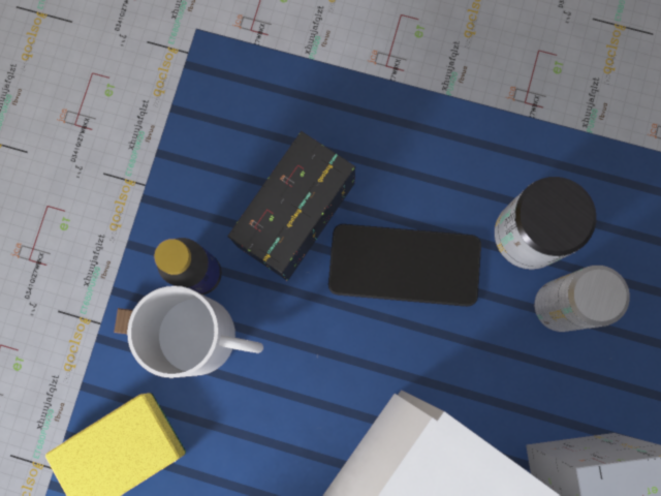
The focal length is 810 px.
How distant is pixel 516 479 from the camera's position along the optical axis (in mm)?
458

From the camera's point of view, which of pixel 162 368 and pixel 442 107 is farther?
pixel 442 107

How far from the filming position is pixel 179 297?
0.795 m

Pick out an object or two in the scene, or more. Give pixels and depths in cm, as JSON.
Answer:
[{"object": "can", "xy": [545, 223], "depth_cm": 73.4}, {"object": "phone", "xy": [405, 265], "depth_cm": 83.3}, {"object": "mug", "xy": [183, 333], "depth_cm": 83.2}, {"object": "sponge", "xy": [117, 451], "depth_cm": 78.1}]

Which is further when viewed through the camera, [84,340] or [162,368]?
[84,340]

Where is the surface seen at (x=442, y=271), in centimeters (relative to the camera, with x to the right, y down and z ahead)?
(11.5, 2.4, 83.1)

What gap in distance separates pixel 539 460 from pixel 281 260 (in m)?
0.307

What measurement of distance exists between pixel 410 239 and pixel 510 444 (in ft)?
0.757

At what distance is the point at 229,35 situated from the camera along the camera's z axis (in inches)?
60.36

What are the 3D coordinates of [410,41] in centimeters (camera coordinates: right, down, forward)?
(15.1, -38.9, 152.4)

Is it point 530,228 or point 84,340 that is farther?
point 84,340

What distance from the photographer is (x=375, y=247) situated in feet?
2.743

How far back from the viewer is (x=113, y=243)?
148.1 centimetres

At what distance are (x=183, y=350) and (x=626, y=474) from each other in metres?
0.436

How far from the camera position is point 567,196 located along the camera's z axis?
0.737m

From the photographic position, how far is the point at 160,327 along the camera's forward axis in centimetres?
83.3

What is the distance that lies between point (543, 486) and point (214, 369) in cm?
43.3

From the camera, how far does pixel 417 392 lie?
0.823 meters
